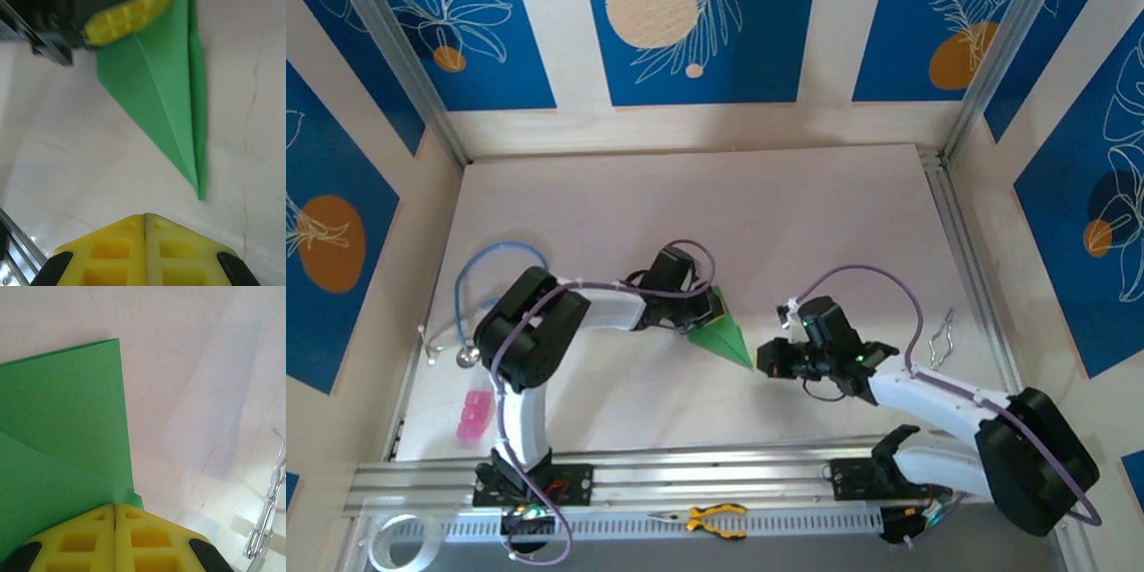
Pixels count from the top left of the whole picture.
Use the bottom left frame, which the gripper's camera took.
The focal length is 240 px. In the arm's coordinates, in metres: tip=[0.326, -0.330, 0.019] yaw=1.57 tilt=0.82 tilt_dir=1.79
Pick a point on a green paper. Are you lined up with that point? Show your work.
Green paper: at (33, 459)
Spot straight below the gripper: (112, 514)
Offset right in the picture ≈ -0.031 m
Offset up in the picture ≈ 0.034 m
Picture right, in the arm's axes = (cos(yaw), sin(yaw)) = (cos(1.57), sin(1.57)) = (0.001, 1.000)
Picture up, in the arm's axes = (-sin(yaw), cos(yaw)) = (-1.000, 0.001)
Move = offset right * picture right + offset up * picture up = -0.031 * (0.001, 1.000) + 0.034 * (-1.000, 0.001) = (-0.034, -0.031) m
Goal = tip + move = (0.326, -0.330) + (-0.034, -0.031) = (0.292, -0.361) m
Distance to move = sqrt((-0.034)^2 + (-0.031)^2) = 0.046 m
Lined up (within 0.02 m)? 0.046 >= 0.02, so no
